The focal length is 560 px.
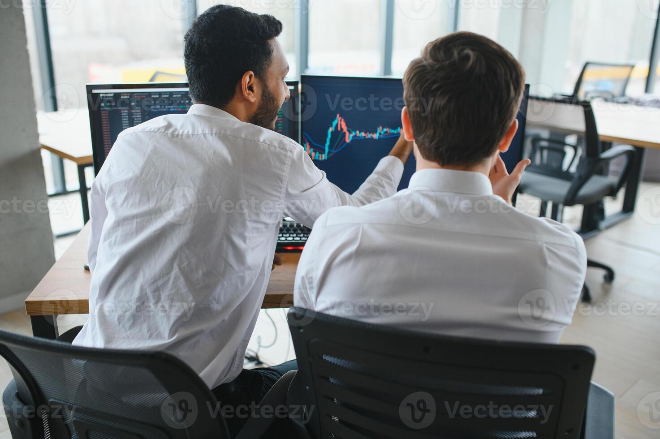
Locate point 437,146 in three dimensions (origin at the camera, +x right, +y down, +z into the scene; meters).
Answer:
(0.19, -0.13, 1.00)

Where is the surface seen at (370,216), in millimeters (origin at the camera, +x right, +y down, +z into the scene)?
(70, -5, 965)

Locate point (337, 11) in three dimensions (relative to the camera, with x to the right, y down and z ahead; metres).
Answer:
(0.08, -2.28, 6.09)

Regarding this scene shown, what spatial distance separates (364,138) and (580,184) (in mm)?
1774

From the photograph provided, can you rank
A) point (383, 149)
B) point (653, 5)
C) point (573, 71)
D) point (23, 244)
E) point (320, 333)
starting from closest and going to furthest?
point (320, 333) → point (383, 149) → point (23, 244) → point (653, 5) → point (573, 71)

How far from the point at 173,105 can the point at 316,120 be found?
45cm

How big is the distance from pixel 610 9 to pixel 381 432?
776 centimetres

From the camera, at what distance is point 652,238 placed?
3.78 metres

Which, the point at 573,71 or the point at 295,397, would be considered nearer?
the point at 295,397

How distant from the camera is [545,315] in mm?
914

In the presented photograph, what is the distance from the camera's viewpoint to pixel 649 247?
11.9 ft

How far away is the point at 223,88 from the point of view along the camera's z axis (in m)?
1.31

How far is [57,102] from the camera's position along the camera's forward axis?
168 inches

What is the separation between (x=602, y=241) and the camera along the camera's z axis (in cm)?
374

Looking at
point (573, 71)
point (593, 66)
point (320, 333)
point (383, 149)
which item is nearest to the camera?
point (320, 333)

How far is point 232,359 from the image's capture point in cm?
129

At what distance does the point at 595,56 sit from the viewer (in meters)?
7.44

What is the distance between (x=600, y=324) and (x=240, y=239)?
87.5 inches

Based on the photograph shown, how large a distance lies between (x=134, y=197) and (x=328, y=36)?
5.27 metres

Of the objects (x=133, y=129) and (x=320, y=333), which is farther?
(x=133, y=129)

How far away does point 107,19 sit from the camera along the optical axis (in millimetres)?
4539

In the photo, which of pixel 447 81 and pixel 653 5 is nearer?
pixel 447 81

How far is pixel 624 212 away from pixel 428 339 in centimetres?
405
